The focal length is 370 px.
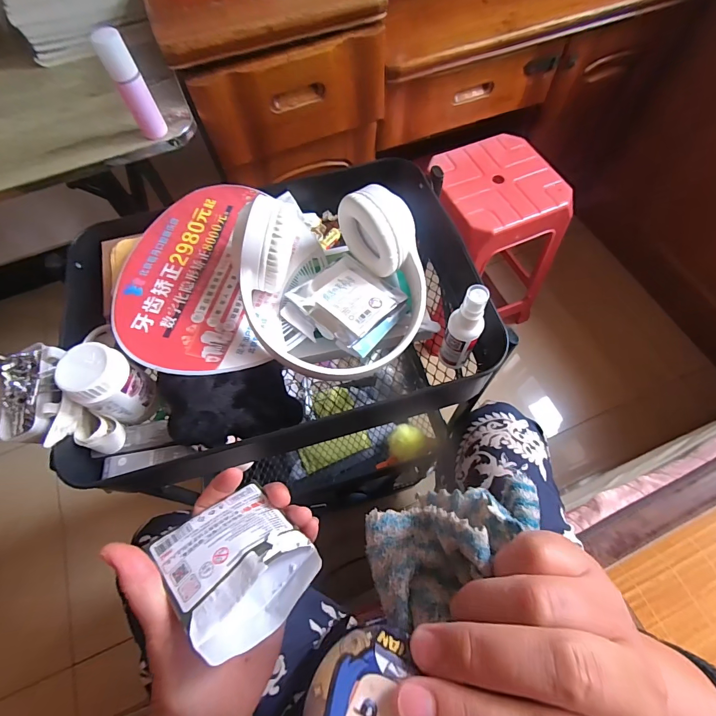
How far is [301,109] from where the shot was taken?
0.714m

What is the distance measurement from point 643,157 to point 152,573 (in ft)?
6.008

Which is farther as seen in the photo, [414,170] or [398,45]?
[398,45]

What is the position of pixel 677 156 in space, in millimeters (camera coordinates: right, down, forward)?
(1105, -698, 1293)

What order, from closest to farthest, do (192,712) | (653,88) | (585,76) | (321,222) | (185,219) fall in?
(192,712), (185,219), (321,222), (585,76), (653,88)

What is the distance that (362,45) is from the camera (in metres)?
0.654

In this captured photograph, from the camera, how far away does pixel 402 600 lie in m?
0.182

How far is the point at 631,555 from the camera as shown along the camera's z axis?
21.66 inches

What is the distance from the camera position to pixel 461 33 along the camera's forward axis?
781mm

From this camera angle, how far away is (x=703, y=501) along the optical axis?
57.8cm

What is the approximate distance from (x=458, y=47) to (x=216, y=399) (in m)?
0.853

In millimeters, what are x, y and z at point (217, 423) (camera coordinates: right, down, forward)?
(-123, 58, 329)

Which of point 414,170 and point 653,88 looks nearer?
point 414,170

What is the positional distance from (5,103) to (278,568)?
0.942 m

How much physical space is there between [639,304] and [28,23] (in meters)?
1.891

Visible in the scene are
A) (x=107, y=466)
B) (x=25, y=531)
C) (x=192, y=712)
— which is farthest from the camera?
(x=25, y=531)

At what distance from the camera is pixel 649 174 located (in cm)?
137.3

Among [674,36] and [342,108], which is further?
[674,36]

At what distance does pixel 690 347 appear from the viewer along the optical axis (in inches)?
53.86

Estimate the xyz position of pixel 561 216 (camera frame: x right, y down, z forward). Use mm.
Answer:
(493, -341, 905)

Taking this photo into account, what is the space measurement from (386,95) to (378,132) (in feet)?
0.297

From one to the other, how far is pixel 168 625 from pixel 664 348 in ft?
5.577

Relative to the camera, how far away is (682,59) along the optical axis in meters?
1.119
